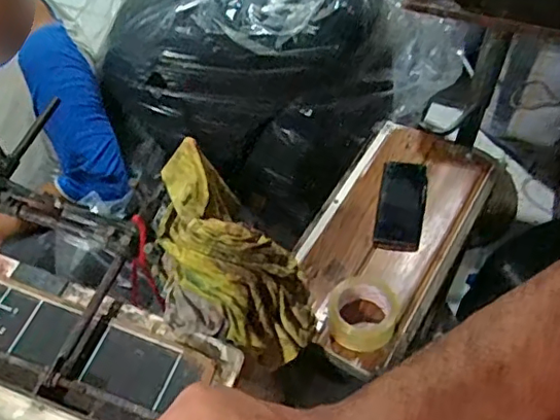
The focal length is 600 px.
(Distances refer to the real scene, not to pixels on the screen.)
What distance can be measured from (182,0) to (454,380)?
3.289 ft

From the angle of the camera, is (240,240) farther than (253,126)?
No

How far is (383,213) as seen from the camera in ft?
3.452

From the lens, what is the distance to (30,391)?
26.57 inches

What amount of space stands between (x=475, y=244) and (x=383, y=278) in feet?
2.586

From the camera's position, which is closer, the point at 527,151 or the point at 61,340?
the point at 61,340

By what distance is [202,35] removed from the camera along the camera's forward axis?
1.099 m

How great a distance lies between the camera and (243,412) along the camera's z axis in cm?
27.1

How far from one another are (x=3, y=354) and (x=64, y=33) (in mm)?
752

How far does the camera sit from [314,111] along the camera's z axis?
1.250 m

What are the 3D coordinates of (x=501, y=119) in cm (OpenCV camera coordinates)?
(64.7, -26.3, 173.7)

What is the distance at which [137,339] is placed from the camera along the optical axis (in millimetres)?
740

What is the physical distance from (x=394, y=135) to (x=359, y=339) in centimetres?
39.8

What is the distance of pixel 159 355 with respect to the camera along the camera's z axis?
2.396 feet

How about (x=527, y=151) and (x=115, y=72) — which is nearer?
(x=115, y=72)

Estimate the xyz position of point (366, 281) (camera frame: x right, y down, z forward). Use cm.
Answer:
(13.6, 11.2, 93.1)

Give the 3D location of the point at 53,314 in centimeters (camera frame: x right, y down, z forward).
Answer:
(-28.8, 13.3, 75.6)

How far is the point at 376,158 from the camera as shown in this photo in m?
1.084

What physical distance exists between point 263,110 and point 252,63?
137mm

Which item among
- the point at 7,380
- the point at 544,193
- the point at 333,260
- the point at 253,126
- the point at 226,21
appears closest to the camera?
the point at 7,380

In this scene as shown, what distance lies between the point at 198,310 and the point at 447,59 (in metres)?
0.971

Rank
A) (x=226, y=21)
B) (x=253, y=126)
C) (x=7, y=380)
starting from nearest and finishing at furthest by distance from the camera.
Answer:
(x=7, y=380), (x=226, y=21), (x=253, y=126)

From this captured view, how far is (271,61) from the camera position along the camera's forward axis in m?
1.129
